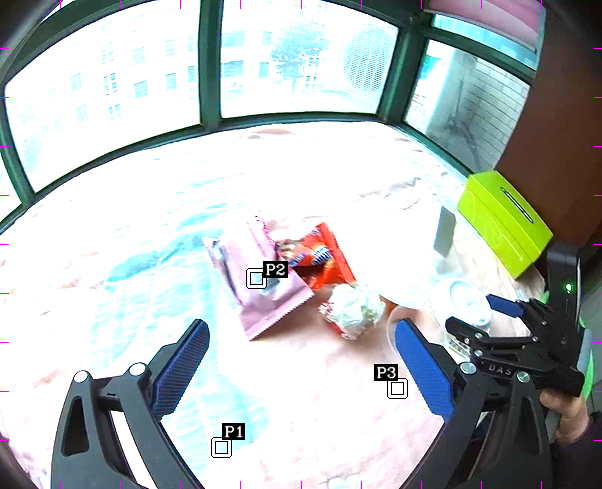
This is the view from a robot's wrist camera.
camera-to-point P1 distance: 14 centimetres
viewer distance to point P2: 22 centimetres
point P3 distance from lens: 19 centimetres
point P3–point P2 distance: 18 centimetres
